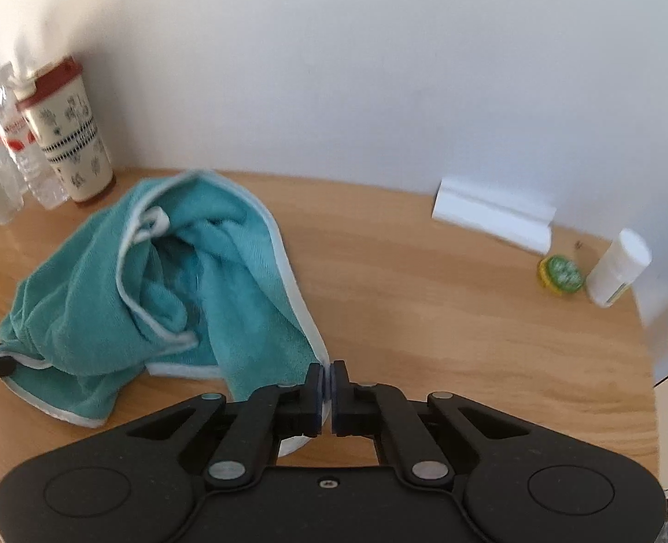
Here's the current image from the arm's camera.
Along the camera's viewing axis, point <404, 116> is 10.3 in out.
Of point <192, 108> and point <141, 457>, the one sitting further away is point <192, 108>.
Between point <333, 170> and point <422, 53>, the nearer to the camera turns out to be point <422, 53>.
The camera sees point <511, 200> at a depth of 11.7 in.
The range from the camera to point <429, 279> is 10.2 in.
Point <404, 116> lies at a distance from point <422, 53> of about 2.3 in.
